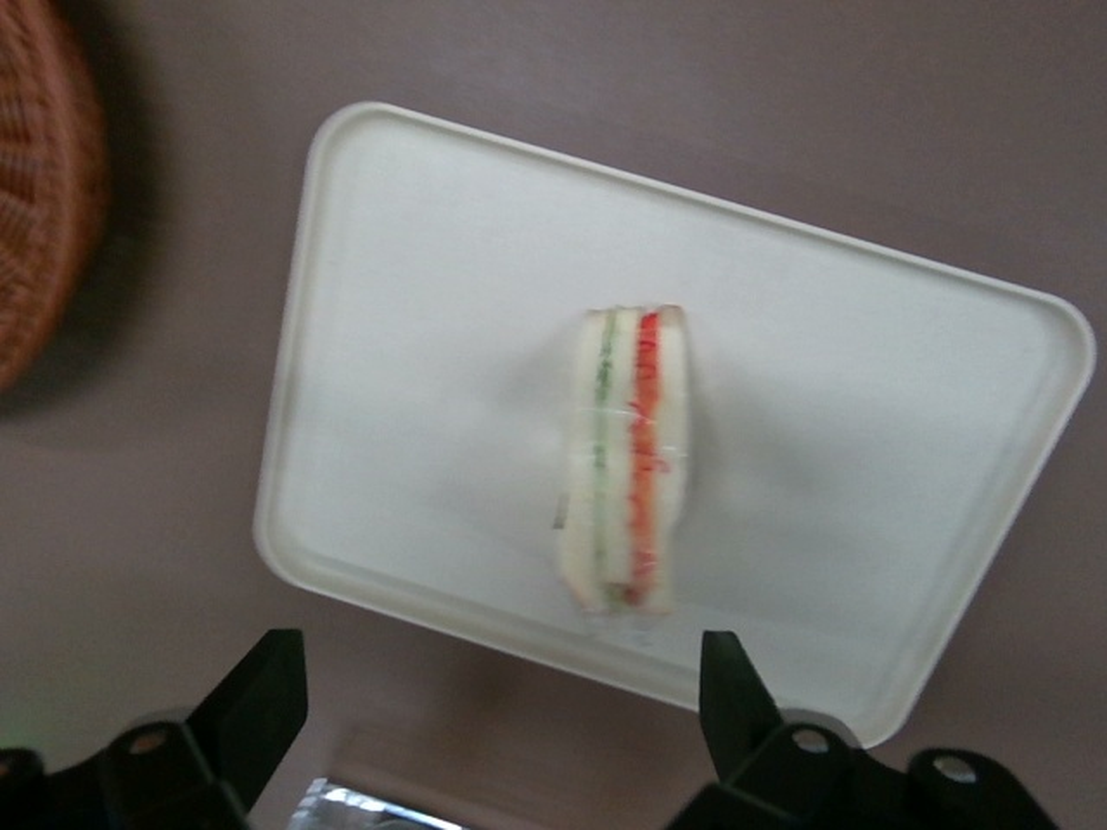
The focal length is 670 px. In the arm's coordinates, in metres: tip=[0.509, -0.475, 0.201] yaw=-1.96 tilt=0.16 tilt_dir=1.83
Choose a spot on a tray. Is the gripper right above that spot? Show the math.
Tray: at (886, 396)
Where the gripper would land: (573, 446)
Gap right in the picture ≈ 0.151 m
Gap up in the picture ≈ 0.020 m
Picture right, in the arm's axes = (cos(yaw), sin(yaw)) = (cos(-1.96), sin(-1.96)) = (-0.379, -0.925)
Picture up, in the arm's axes = (-sin(yaw), cos(yaw)) = (0.925, -0.379)
Move = gap right × picture right + gap up × picture up = 0.151 × (-0.379, -0.925) + 0.020 × (0.925, -0.379) = (-0.039, -0.147) m
Target = tip + move = (0.509, -0.475) + (-0.039, -0.147) = (0.470, -0.622) m
Distance to move = √((-0.039)² + (-0.147)²) = 0.152 m
Lined up (within 0.02 m)? 0.152 ≥ 0.02, so no
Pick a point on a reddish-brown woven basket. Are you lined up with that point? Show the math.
Reddish-brown woven basket: at (52, 116)
Where the gripper would land: (573, 446)
Gap right in the picture ≈ -0.217 m
Gap up in the picture ≈ 0.147 m
Picture right, in the arm's axes = (cos(yaw), sin(yaw)) = (cos(-1.96), sin(-1.96)) = (-0.379, -0.925)
Picture up, in the arm's axes = (-sin(yaw), cos(yaw)) = (0.925, -0.379)
Move = gap right × picture right + gap up × picture up = -0.217 × (-0.379, -0.925) + 0.147 × (0.925, -0.379) = (0.218, 0.145) m
Target = tip + move = (0.509, -0.475) + (0.218, 0.145) = (0.727, -0.330) m
Distance to move = √(0.218² + 0.145²) = 0.262 m
Lined up (within 0.02 m)? 0.262 ≥ 0.02, so no
